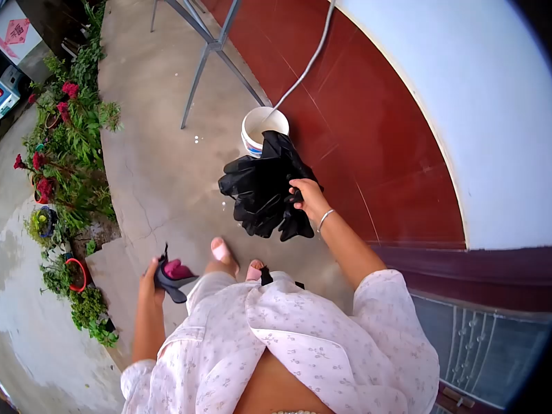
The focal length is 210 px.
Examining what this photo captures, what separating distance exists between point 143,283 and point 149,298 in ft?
0.150

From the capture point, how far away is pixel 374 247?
0.984 metres

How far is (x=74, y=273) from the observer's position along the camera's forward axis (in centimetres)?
121.0

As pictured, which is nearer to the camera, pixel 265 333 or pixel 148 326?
pixel 265 333

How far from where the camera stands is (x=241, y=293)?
358 mm

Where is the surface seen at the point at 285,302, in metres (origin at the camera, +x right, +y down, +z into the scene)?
(0.017, 0.139, 0.291)

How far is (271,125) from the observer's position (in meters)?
1.254

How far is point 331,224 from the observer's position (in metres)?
0.445

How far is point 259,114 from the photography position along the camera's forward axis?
1238mm

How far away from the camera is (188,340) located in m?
0.210

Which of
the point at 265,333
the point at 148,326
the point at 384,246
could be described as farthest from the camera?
the point at 384,246

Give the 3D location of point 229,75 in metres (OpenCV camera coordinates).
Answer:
(-0.349, -1.070, 1.459)

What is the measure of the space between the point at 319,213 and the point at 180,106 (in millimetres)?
1444

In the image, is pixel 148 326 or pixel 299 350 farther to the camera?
pixel 148 326

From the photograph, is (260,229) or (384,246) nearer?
(260,229)

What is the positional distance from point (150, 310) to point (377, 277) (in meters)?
0.484

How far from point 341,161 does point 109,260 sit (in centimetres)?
175.1

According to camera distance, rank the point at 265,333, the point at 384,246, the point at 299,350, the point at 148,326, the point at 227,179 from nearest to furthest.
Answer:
the point at 299,350, the point at 265,333, the point at 148,326, the point at 227,179, the point at 384,246

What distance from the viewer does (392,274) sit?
351mm

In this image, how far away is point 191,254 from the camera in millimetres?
1261

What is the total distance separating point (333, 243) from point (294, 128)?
3.671 ft

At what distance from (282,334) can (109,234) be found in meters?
2.430

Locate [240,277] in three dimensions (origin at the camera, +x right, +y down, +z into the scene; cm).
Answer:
(-20.5, 43.0, 122.9)
